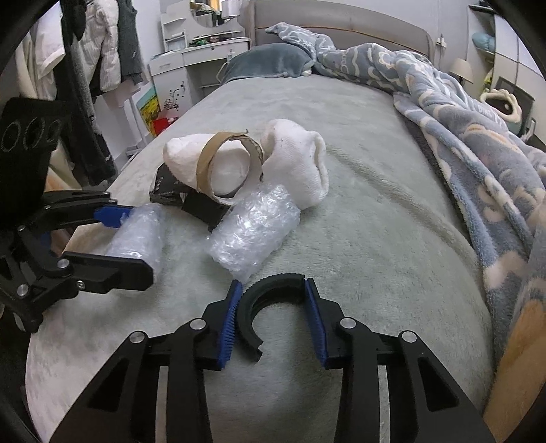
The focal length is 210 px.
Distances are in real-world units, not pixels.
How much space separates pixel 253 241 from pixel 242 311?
0.04m

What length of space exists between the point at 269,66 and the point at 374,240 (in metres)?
0.93

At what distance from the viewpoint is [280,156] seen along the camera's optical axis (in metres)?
0.12

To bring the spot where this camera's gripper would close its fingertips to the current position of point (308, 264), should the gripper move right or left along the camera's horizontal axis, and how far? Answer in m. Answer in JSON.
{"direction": "right", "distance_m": 0.022}

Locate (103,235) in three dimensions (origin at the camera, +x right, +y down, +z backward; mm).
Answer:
(-167, 6, -157)

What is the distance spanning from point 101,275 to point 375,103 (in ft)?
2.02

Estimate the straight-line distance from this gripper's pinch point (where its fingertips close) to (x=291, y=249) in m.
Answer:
0.03

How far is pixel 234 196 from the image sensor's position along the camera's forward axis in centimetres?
13.6

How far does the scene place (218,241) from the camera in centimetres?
11.9

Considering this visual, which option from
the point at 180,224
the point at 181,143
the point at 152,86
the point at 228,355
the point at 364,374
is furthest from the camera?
the point at 152,86

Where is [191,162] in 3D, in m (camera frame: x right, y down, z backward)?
(-0.055, -0.045, -0.128)

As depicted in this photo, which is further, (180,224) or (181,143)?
(180,224)

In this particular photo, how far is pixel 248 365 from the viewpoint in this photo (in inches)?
3.63

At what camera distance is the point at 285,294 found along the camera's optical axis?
115 mm

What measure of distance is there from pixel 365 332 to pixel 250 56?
106.6cm

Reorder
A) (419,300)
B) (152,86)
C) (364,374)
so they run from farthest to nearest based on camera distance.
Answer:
(152,86)
(419,300)
(364,374)

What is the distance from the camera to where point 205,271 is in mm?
132

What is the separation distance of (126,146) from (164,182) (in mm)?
1456

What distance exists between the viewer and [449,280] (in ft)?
0.37

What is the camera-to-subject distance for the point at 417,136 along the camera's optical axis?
0.913 feet

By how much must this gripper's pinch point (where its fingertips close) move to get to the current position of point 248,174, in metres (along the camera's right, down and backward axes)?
(-0.017, -0.073, -0.006)

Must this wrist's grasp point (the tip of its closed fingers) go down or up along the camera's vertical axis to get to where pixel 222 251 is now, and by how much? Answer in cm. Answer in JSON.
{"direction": "up", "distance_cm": 2.4}

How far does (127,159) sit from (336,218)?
1.56 meters

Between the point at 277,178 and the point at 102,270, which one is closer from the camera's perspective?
the point at 102,270

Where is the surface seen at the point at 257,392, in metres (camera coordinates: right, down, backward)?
(-0.008, 0.082, -0.082)

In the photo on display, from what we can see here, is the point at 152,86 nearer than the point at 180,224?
No

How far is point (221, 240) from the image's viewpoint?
0.390 feet
